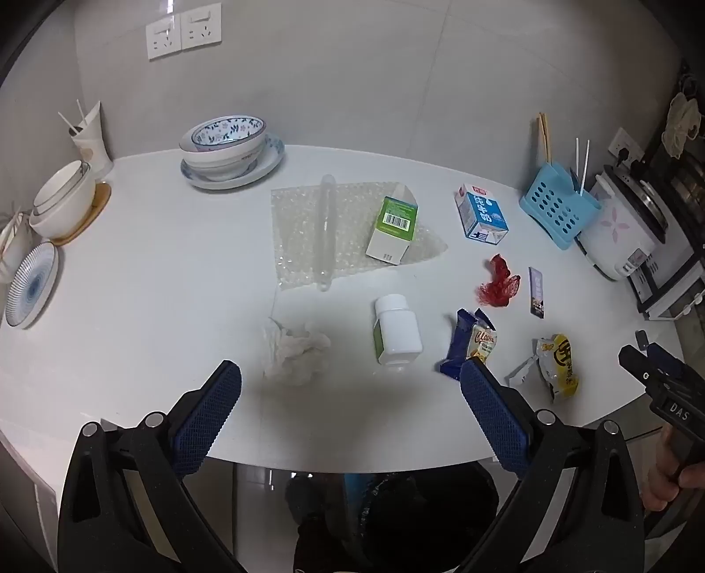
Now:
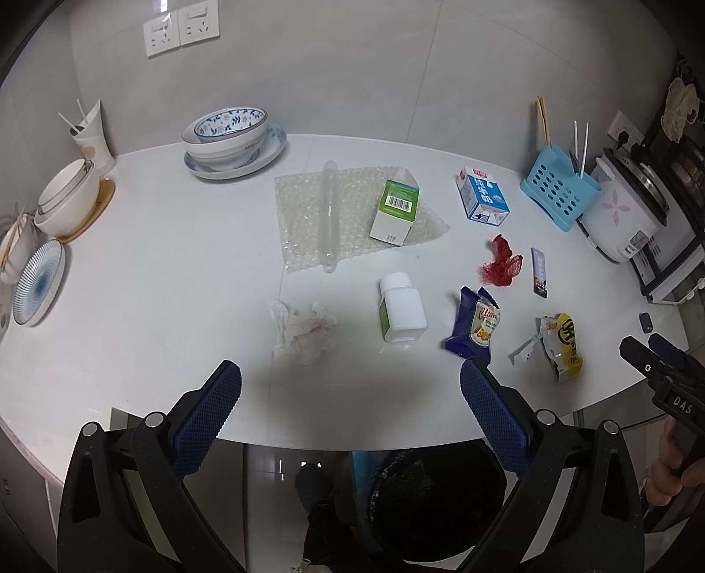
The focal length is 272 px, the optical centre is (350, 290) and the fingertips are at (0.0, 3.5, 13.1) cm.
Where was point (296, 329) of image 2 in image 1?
[288, 350]
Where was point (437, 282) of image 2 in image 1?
[434, 303]
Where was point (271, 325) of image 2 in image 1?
[263, 343]
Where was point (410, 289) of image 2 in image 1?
[406, 311]
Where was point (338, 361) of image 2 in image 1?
[330, 382]
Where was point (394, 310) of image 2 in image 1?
[388, 332]
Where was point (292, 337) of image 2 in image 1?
[284, 358]
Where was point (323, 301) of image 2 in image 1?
[316, 321]
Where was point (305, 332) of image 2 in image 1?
[297, 353]
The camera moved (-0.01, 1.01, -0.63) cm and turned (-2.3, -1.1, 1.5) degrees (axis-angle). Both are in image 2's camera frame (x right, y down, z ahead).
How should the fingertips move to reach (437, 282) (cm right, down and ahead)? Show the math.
In image 1: (434, 303)
Lens distortion: small
Without the rotation = (434, 303) rotated by (2.3, 1.1, -1.5) degrees = (440, 290)
Shift in y = 290 − 282 = 8 px, too small to triangulate
Depth by eye ≈ 34.3 cm
Right of the camera ≈ 11.5 cm
Down from the camera ≈ -1.0 cm
From the fingertips = (right, down, depth) − fingertips = (11.5, -1.0, 34.3) − (0.0, 3.5, 13.1) = (11.5, -4.5, 21.2) cm
Between the fingers? no
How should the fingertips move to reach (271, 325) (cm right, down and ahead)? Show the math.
In image 1: (263, 343)
Lens distortion: small
Without the rotation = (263, 343) rotated by (2.3, 1.1, -1.5) degrees = (271, 334)
Shift in y = 334 − 325 = 9 px, too small to triangulate
Depth by eye ≈ 29.0 cm
Right of the camera ≈ -8.7 cm
Down from the camera ≈ 3.9 cm
From the fingertips = (right, down, depth) − fingertips = (-8.7, 3.9, 29.0) − (0.0, 3.5, 13.1) = (-8.7, 0.4, 15.9) cm
Between the fingers? no
